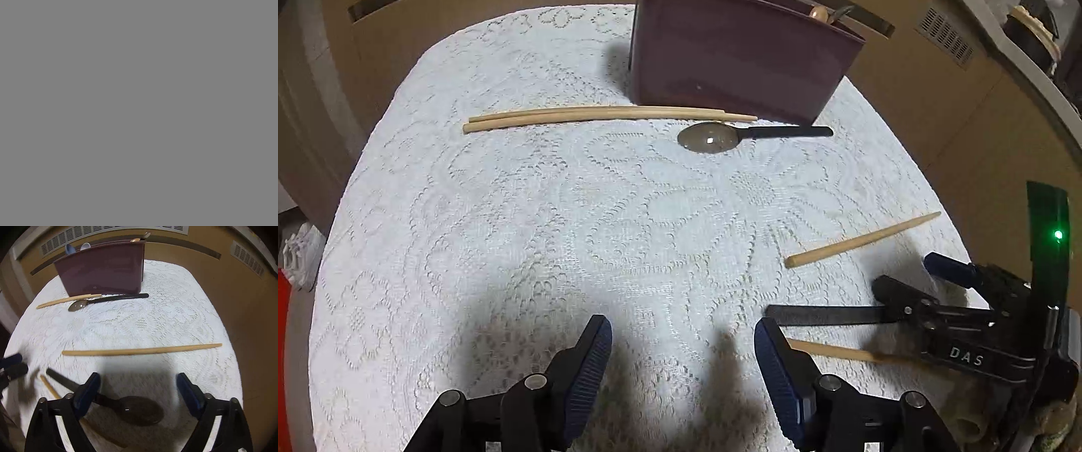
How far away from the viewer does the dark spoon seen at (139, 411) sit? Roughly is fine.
9 centimeters
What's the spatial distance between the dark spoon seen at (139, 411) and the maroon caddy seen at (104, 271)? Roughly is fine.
22 centimeters
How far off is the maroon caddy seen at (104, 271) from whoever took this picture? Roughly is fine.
15 centimeters
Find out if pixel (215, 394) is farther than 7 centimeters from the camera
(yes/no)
yes
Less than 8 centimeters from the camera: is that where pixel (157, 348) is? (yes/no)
no
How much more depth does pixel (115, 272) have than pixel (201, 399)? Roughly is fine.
9 centimeters
